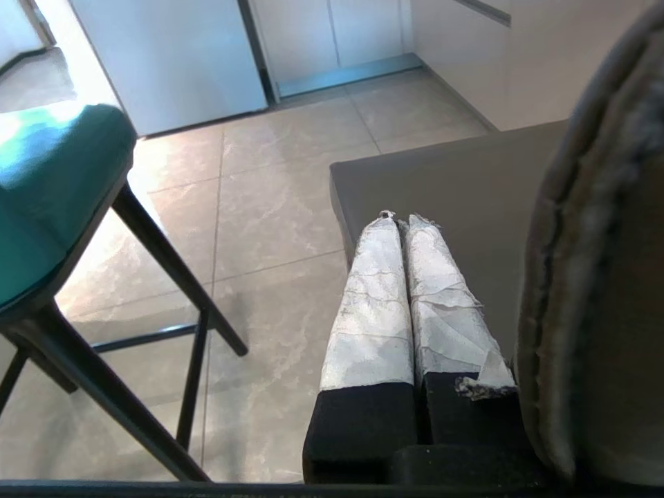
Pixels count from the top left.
Please tell me whether the surface at (238, 238) or the surface at (207, 354) is farther from the camera.
The surface at (238, 238)
Judging from the image, how far is the surface at (207, 354) from the surface at (249, 404)?
Approx. 20.2 cm
How far away from the viewer does the surface at (449, 59) sit?
Approx. 171.2 cm
depth of the surface at (249, 404)
Approx. 99.0 cm
Find the depth of the surface at (303, 380).
Approx. 101.1 cm
Give me the range from the camera to the surface at (560, 84).
Approx. 104.4 cm
Along the viewing direction, how far away is the surface at (265, 48)?
Approx. 217.3 cm
Estimate the distance that separates the surface at (265, 48) and the surface at (449, 59).
Approx. 92.9 cm
